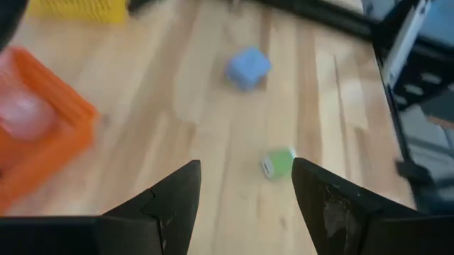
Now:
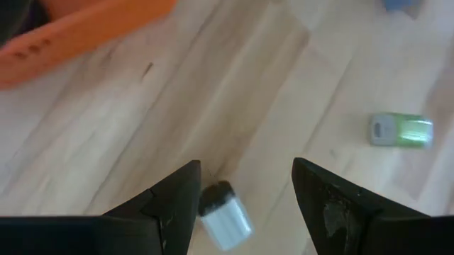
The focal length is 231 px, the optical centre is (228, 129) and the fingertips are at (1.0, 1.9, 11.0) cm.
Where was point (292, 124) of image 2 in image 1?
[203, 185]
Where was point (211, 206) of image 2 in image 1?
out of view
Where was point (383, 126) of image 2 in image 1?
[267, 164]
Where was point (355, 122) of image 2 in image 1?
[250, 168]
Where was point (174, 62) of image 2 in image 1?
[101, 173]
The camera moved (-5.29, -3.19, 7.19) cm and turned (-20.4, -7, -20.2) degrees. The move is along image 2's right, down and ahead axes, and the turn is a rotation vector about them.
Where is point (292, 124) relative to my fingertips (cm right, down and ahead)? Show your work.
Same point in image 1: (203, 185)
Lens distortion: small
Corrected for the turn = (203, 185) rotated by (20.4, 7, 20.2) degrees = (228, 96)
Shift in x = 228 - 292 = -64 px
Pixels from centre = 228 - 228 = 0 px
Depth = (focal length * move right - pixels from centre * move ahead) / shift = (231 * (-5.29) - 0 * 7.19) / (-64) = (-1221.99 - 0) / (-64) = -1221.99 / (-64) = 19.1 cm
Right of the camera = (x - centre x) * depth / focal length = (292 - 228) * 19.1 / 231 = 5.3 cm
Down from the camera = (y - centre y) * depth / focal length = (124 - 129) * 19.1 / 231 = -0.4 cm
Offset = (right, down, depth) - fingertips = (5.3, -0.4, 19.1) - (1.0, 1.9, 11.0) = (4.3, -2.3, 8.1) cm
Between the fingers? no
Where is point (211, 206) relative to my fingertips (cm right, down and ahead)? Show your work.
Same point in image 1: out of view, so can't triangulate
Depth by eye ≈ 14.4 cm
Right of the camera = (x - centre x) * depth / focal length = (211 - 228) * 14.4 / 231 = -1.1 cm
Down from the camera = (y - centre y) * depth / focal length = (206 - 129) * 14.4 / 231 = 4.8 cm
Offset = (right, down, depth) - fingertips = (-1.1, 4.8, 14.4) - (1.0, 1.9, 11.0) = (-2.1, 2.9, 3.4) cm
Between the fingers? no
